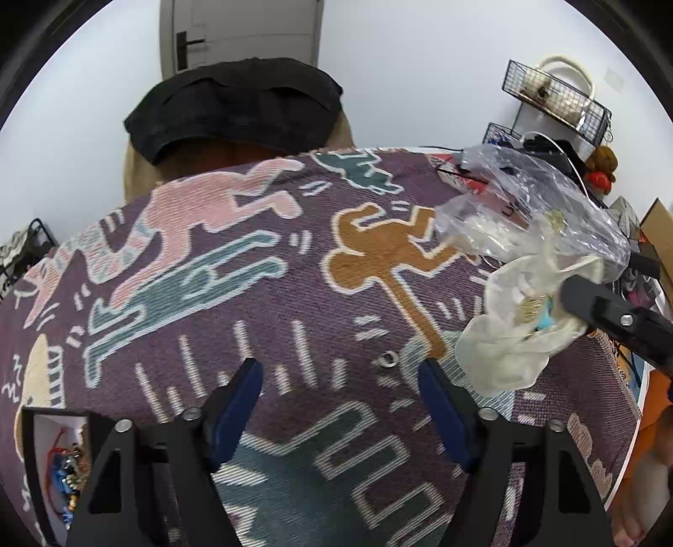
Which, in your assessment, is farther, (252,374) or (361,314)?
(361,314)

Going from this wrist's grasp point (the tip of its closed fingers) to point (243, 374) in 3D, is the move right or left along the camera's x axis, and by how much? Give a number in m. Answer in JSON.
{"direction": "left", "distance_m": 0.039}

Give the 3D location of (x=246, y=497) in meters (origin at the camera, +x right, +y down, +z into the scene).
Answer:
(-0.058, 0.129, 0.117)

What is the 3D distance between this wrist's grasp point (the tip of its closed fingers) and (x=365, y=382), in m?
0.06

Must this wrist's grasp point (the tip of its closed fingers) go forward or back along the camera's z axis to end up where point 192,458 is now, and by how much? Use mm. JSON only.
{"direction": "back", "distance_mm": 79}

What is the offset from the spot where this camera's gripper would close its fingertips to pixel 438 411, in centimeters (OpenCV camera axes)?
(3.8, 1.0, -4.5)

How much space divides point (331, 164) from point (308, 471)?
347mm

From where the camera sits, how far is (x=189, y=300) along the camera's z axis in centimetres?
19.7

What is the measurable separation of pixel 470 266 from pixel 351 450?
0.22m

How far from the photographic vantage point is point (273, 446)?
0.14 metres

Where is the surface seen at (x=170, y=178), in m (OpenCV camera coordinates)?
(-0.325, -0.221, 0.386)

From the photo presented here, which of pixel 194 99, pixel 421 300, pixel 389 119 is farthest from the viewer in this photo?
pixel 389 119

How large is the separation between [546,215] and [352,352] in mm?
291

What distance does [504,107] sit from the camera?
492mm

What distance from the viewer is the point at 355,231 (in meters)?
0.26

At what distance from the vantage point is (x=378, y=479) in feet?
0.44

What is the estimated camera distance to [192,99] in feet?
1.07

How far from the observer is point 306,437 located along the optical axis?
0.15m

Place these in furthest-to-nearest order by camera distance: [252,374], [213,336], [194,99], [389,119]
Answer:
[389,119], [194,99], [213,336], [252,374]

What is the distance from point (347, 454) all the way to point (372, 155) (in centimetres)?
38.8

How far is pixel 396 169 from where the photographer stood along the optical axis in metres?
0.35

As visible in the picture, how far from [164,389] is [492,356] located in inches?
8.66

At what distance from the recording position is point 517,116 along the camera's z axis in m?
0.47

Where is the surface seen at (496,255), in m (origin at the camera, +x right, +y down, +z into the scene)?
(0.154, -0.037, 0.217)

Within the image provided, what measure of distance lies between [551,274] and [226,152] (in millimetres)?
588

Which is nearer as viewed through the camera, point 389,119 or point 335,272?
point 335,272
